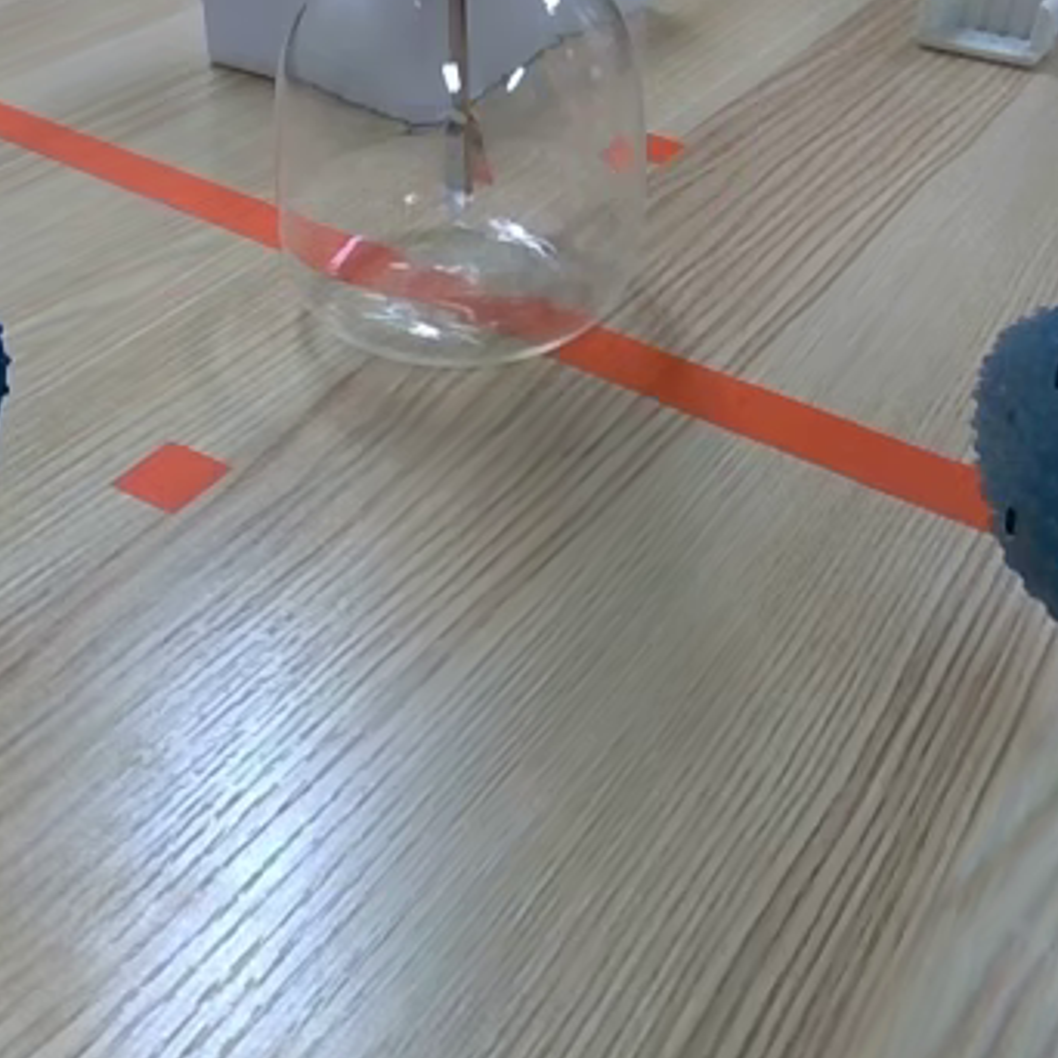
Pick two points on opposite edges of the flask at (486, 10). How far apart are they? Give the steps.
Real span ≈ 7.5 cm
Endpoints: (298, 10), (620, 10)
Span in pixels = 620 - 298 = 322 px
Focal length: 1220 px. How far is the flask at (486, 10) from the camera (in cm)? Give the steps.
Depth = focal length × real span / span in pixels = 1220 × 7.5 / 322 = 28.4 cm
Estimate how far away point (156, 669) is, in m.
0.232
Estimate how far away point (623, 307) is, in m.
0.329
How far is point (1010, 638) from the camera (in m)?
0.229
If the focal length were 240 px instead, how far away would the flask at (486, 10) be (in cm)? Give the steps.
Depth = focal length × real span / span in pixels = 240 × 7.5 / 322 = 5.6 cm
